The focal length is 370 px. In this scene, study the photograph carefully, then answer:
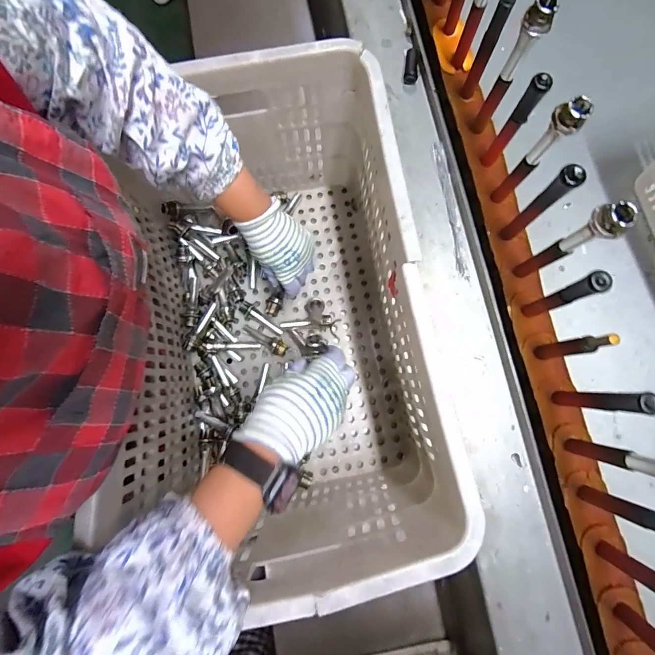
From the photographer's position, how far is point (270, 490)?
1.054ft

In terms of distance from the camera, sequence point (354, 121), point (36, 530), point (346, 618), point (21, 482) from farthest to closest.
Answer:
point (346, 618), point (354, 121), point (36, 530), point (21, 482)

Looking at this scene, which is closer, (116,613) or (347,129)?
(116,613)

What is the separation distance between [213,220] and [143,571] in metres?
0.529

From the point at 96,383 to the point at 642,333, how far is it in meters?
0.574

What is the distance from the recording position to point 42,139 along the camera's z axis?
0.235 metres

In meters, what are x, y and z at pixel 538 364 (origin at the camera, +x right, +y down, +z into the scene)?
(0.244, 0.041, 0.423)

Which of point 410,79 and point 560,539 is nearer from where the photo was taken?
point 560,539

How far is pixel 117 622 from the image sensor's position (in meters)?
0.256

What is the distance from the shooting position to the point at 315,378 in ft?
1.196

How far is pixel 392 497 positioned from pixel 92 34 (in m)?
0.556

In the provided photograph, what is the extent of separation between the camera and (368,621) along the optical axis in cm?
63.6

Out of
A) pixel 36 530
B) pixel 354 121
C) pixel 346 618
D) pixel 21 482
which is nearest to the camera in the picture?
pixel 21 482

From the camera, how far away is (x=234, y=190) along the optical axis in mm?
437

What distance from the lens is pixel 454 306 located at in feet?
1.513

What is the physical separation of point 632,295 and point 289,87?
1.653ft

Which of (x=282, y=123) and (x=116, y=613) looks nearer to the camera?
(x=116, y=613)

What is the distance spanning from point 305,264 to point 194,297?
0.209m

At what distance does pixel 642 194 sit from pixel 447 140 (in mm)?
267

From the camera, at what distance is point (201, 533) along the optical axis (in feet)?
0.984

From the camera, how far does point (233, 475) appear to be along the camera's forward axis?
32.3 centimetres

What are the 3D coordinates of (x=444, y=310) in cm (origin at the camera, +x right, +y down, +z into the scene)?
(14.8, -2.3, 46.1)

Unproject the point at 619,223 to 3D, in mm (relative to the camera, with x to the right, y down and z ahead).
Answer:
(220, -79, 264)
